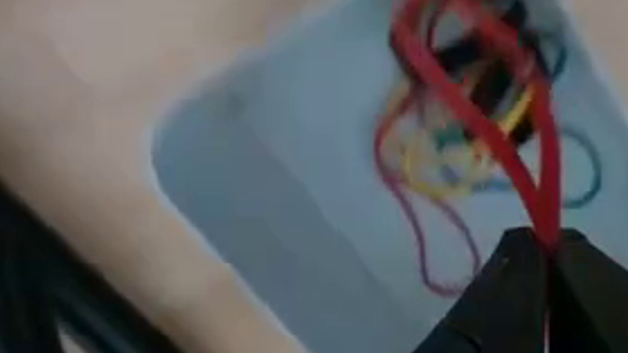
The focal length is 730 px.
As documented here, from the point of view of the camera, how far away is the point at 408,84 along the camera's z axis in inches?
11.63

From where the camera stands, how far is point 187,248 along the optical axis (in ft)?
1.112

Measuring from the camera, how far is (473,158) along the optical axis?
306 millimetres

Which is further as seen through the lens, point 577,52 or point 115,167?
point 115,167

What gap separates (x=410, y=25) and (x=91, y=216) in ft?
0.527

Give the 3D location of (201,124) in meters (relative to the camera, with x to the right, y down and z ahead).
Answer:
(-0.037, -0.018, 0.259)

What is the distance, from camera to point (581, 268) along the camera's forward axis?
8.5cm

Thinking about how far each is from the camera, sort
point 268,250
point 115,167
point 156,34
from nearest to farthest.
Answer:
point 268,250
point 156,34
point 115,167

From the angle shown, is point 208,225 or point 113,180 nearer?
point 208,225

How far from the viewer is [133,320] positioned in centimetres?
35.0

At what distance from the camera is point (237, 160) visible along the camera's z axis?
0.284m

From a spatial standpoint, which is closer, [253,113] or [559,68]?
[559,68]

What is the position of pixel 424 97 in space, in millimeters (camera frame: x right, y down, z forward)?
(46, -32, 296)

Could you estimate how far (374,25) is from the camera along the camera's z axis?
0.286 metres

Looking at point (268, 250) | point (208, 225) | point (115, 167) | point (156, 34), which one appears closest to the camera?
point (208, 225)

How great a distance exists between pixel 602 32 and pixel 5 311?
0.835ft

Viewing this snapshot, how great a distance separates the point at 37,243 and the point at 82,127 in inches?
2.10

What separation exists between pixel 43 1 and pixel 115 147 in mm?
63

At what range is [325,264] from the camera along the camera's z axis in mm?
301

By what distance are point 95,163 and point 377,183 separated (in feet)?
0.383

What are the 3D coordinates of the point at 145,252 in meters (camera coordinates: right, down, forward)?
(-0.072, 0.033, 0.342)

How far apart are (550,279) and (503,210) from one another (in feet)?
0.779

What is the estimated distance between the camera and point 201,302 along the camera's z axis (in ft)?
1.154
